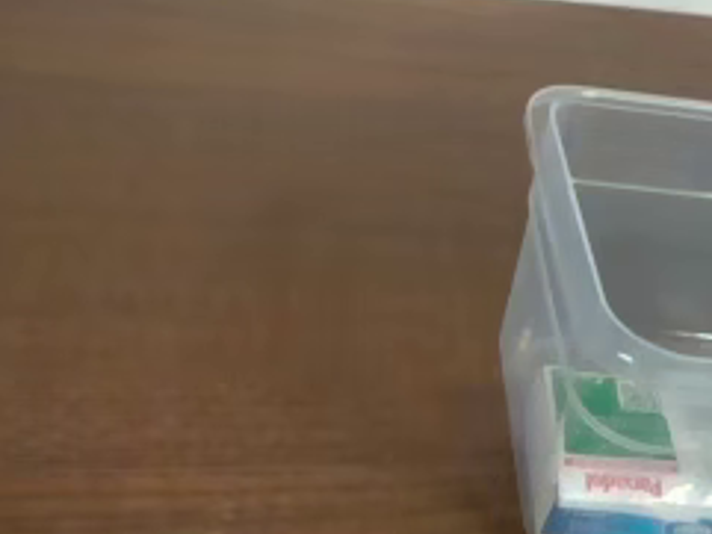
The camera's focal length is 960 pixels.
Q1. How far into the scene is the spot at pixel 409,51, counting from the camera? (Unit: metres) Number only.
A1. 0.539

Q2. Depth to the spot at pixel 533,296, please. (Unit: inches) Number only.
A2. 11.5

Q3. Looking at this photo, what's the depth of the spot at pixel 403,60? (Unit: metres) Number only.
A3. 0.528

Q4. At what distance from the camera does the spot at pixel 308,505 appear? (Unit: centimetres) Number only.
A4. 29.5

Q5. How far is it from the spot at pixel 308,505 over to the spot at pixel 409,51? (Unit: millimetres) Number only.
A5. 315

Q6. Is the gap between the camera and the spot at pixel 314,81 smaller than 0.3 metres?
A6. nope

